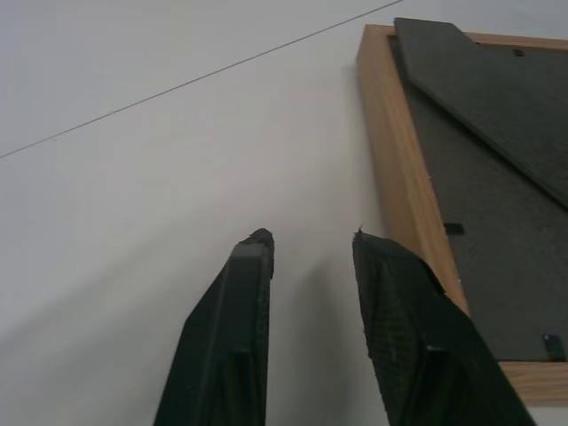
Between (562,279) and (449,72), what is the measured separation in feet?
0.310

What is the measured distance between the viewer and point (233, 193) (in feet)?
0.494

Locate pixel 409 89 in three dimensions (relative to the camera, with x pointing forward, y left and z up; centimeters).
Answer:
(14.8, -5.3, 5.3)

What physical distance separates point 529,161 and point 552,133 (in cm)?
2.4

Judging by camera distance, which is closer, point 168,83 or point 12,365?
point 12,365

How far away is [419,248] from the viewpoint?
4.47 inches

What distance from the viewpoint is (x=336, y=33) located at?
0.226 meters

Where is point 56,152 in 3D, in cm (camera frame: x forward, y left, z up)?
(16.2, 10.6, 2.9)

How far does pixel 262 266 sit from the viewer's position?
76 millimetres

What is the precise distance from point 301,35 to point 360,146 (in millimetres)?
101

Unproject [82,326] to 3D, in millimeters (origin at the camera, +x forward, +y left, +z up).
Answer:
(118, 69, -38)

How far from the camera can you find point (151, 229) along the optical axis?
13.9 cm

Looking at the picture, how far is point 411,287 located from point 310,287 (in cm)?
5.7

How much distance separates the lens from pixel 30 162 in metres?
0.157

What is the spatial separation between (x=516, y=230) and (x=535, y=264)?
0.044 ft

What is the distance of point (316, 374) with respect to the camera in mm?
98

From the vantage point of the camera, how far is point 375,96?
0.152 metres

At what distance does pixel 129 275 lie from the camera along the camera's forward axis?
12.8 centimetres

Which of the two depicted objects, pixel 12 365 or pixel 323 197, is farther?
pixel 323 197

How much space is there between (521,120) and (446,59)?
4.4 cm

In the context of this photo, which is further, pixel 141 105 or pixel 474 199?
pixel 141 105
